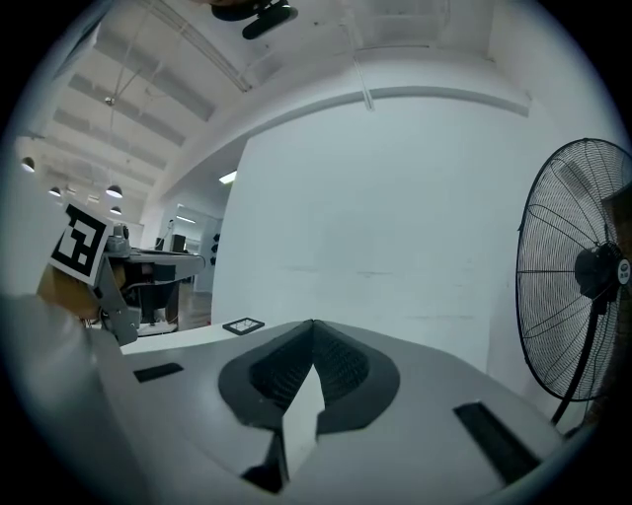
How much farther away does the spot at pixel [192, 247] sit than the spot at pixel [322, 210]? about 320.3 cm
